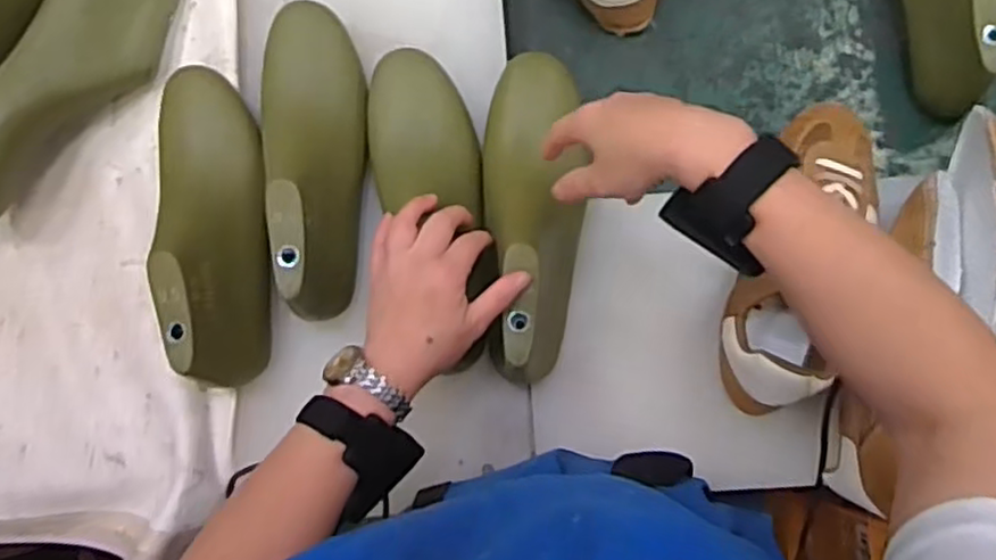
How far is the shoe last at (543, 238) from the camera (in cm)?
61.3
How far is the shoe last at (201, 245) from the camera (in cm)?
61.8
